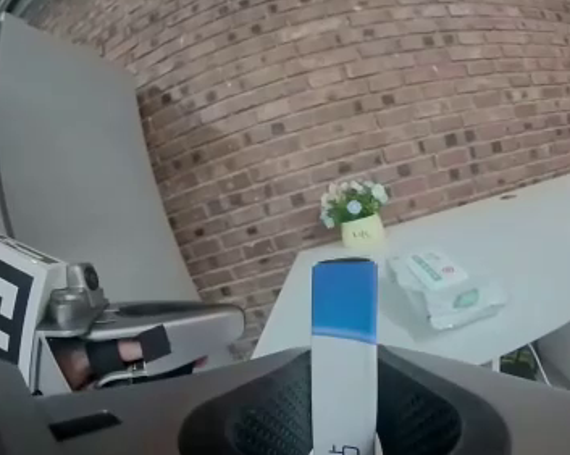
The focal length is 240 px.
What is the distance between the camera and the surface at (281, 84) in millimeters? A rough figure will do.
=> 716 mm.
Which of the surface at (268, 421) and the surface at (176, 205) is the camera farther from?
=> The surface at (176, 205).
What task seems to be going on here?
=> The gripper seems to be picking up or moving a blue and white box-like item at the table.
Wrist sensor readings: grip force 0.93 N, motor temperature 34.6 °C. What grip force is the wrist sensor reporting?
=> The grip force is 0.93 N.
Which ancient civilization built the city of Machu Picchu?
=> Machu Picchu was built by the Inca.
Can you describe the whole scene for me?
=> A gripper with dark, textured fingers is holding a blue and white box-like item above a white table. A small pot of flowers and a white packet with green markings sit on the table, with a brick surface behind it. On the left are a grey panel, a metallic device, a black and white marker and part of someone's arm.
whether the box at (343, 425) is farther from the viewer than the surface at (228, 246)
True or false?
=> False.
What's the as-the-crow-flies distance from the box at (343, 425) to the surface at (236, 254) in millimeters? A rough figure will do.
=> 802 mm.
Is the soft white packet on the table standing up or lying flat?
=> Lying flat
